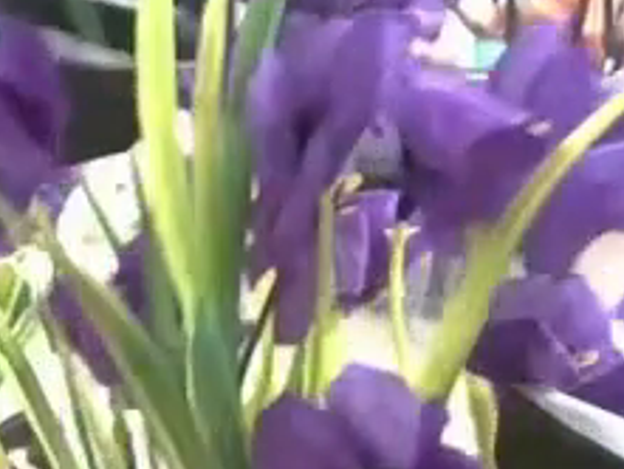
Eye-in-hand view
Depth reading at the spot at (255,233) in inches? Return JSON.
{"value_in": 3.8}
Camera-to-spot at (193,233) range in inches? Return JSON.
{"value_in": 3.8}
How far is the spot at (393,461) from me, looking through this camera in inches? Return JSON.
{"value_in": 3.6}
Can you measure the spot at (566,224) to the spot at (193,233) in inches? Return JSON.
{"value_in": 1.5}
